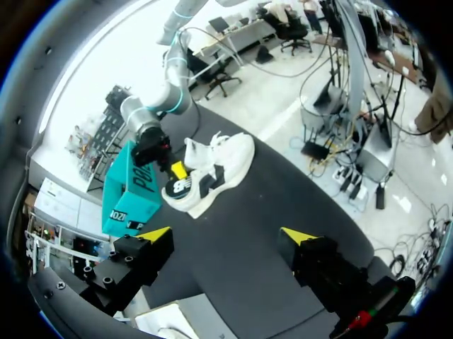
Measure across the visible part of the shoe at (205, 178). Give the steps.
Actual size ≈ 23.8 cm
Opposite edges: (188, 212), (227, 137)
Size in the image = sqrt((227 - 188)^2 + (212 - 137)^2) = 85 px
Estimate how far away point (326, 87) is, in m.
0.717
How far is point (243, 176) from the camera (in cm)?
39.6
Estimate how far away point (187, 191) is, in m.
0.357
